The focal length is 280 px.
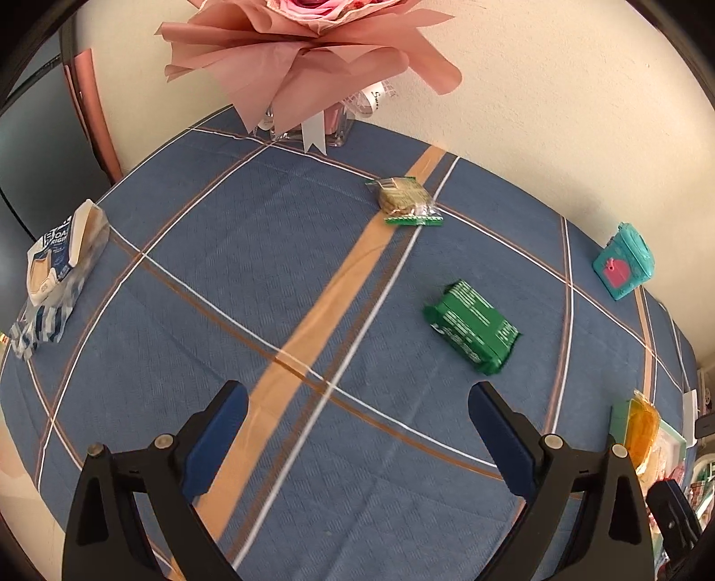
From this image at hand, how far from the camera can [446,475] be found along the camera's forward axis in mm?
165

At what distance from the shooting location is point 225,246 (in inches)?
9.23

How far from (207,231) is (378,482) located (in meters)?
0.269

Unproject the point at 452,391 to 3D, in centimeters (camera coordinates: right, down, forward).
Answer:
(7.4, 6.5, 19.6)

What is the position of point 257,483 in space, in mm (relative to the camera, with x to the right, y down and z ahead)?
(-67, 120, 149)

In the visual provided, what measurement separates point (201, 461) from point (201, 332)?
0.154m

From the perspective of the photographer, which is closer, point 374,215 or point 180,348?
point 180,348

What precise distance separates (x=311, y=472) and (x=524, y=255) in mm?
304

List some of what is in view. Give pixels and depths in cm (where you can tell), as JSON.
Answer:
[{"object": "blue plaid tablecloth", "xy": [224, 277], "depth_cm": 21.9}, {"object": "green snack pack", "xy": [473, 325], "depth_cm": 19.6}, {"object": "pink flower bouquet", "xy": [309, 58]}]

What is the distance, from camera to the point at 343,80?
0.184m

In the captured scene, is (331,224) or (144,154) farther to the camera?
(144,154)

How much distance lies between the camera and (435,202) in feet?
0.955

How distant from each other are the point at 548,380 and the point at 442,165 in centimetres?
30.3

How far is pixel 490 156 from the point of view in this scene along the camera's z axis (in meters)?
0.334

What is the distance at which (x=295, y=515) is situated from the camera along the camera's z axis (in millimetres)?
142

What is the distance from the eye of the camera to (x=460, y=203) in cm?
29.7

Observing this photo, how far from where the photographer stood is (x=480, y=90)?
0.858ft

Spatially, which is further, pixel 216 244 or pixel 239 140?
pixel 239 140
